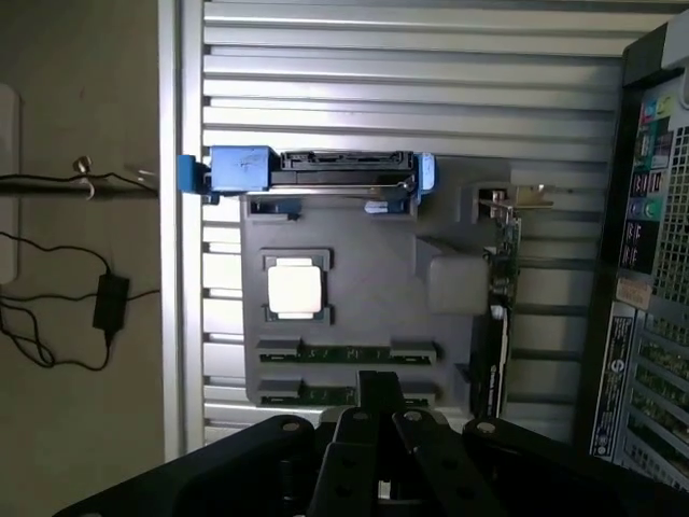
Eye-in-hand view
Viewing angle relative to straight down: 7°
